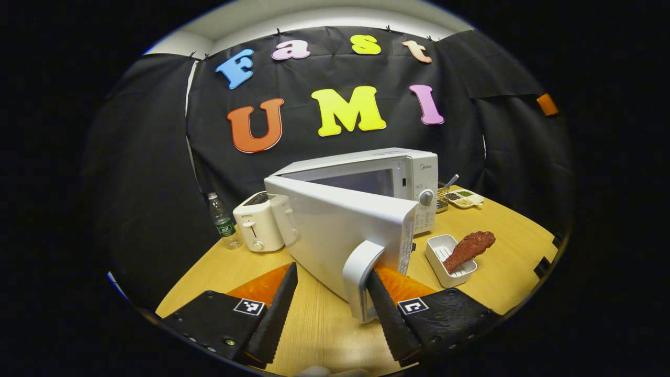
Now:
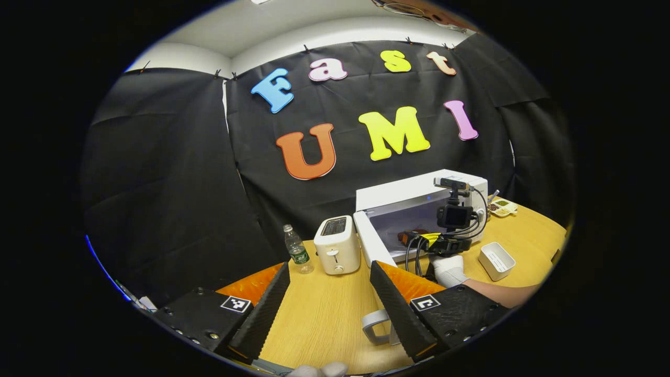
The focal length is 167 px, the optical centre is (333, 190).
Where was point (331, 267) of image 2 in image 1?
[251, 242]
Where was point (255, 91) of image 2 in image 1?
[219, 70]
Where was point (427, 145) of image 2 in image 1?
[382, 125]
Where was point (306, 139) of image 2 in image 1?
[256, 112]
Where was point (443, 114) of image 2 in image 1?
[407, 97]
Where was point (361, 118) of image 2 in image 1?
[314, 94]
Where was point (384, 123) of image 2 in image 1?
[338, 100]
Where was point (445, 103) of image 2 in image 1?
[410, 87]
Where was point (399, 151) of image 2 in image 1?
[350, 128]
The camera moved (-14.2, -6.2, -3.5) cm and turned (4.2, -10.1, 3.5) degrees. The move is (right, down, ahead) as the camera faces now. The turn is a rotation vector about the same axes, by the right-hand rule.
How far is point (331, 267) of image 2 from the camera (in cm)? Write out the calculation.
Same point in image 1: (251, 242)
Lens distortion: too large to triangulate
Depth by eye ≈ 47.8 cm
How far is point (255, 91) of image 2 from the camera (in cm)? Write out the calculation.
Same point in image 1: (219, 70)
Lens distortion: too large to triangulate
Depth by eye ≈ 74.1 cm
